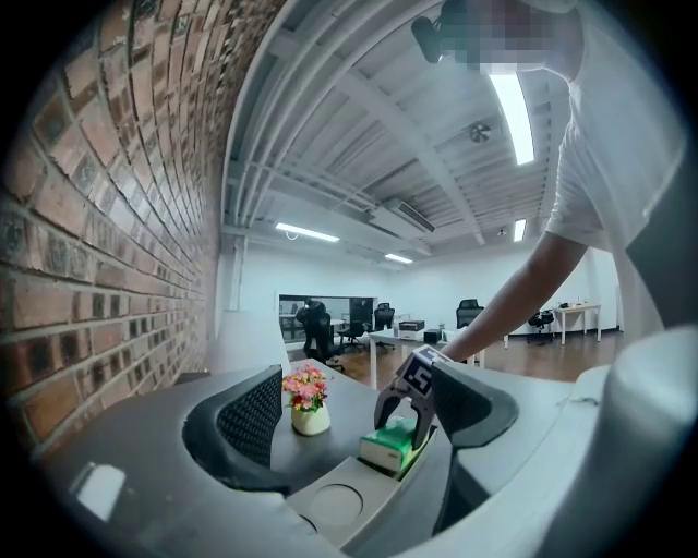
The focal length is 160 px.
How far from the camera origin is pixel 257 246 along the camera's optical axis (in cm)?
332.3

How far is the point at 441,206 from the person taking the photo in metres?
2.752

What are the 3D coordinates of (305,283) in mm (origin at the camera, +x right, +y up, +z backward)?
(-1118, -84, -3964)

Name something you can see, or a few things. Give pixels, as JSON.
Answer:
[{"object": "pack", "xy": [387, 445]}]

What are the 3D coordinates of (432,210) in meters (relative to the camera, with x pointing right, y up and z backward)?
(1.600, 1.380, -2.919)

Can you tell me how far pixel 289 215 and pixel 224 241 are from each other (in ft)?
5.231

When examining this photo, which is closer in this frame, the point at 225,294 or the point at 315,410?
the point at 315,410

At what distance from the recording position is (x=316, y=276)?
4159 mm

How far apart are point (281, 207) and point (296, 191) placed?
0.731 meters

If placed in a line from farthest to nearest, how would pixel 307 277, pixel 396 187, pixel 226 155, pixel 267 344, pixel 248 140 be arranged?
pixel 307 277
pixel 396 187
pixel 248 140
pixel 226 155
pixel 267 344

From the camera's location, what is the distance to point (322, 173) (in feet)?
6.683

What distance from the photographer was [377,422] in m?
0.281

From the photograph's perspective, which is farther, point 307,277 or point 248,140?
point 307,277

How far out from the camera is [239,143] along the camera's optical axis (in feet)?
4.581

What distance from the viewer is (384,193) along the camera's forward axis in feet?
8.238

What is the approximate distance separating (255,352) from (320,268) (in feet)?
13.001

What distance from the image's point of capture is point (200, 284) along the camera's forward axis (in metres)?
1.246

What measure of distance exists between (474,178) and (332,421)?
10.291 feet
